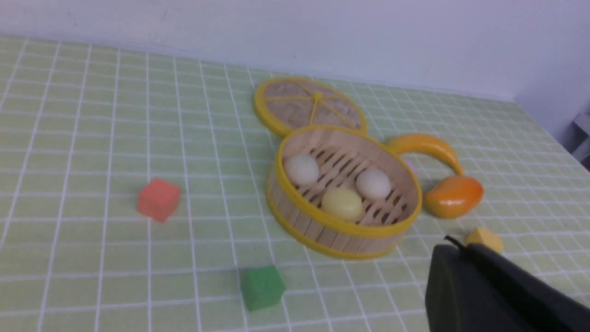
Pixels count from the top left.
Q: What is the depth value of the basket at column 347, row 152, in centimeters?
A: 68.0 cm
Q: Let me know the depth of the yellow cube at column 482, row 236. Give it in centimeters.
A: 62.4 cm
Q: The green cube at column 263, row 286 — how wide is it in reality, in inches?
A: 1.8 in
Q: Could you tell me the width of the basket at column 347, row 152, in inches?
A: 7.8 in
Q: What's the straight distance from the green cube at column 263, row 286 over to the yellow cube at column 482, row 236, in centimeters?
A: 36.2 cm
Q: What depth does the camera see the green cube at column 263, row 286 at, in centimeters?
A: 44.3 cm
